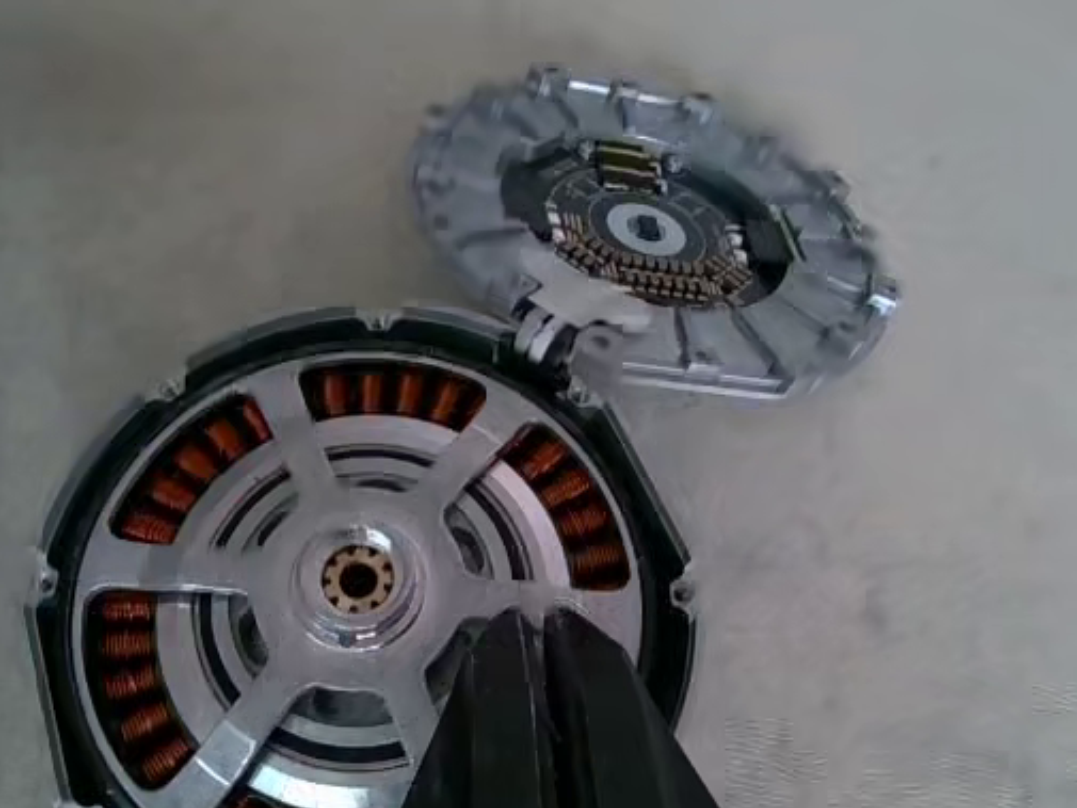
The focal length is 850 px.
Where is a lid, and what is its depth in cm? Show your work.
Position in the image: (657, 246)
Opposite edges: (417, 199), (897, 289)
Size in pixels = √((897 - 417)² + (289 - 199)²) = 488 px
Real size ≈ 9.0 cm
Depth = focal length × real size / size in pixels = 850 × 9.0 / 488 = 15.7 cm
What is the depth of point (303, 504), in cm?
11.0
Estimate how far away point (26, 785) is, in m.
0.126
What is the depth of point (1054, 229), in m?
0.174
